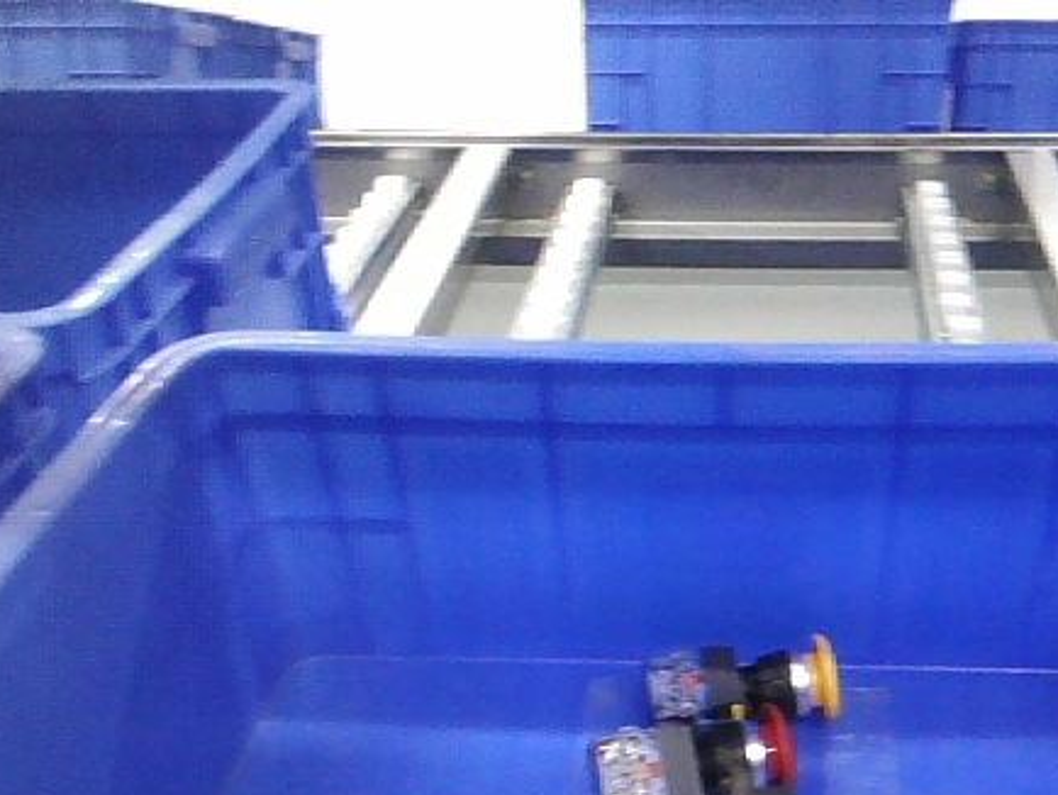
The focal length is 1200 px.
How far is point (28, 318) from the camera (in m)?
0.48
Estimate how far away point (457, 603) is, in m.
0.53
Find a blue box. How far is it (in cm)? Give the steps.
Pixel: (683, 67)
Opposite edges: (588, 65), (944, 65)
Size in the image = 944 - 588 = 356 px
Physical size ≈ 40.4 cm
Distance = focal length * physical size / size in the image = 1200 * 40.4 / 356 = 136.2 cm
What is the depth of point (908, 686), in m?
0.54
